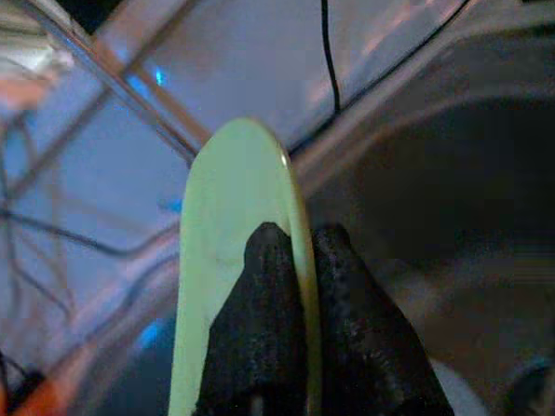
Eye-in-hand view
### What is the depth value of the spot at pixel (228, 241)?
The camera is 16.0 centimetres from the spot at pixel (228, 241).

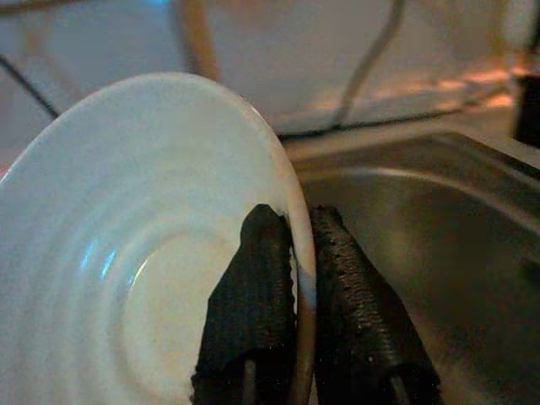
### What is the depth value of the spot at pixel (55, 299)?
The camera is 15.2 centimetres from the spot at pixel (55, 299).

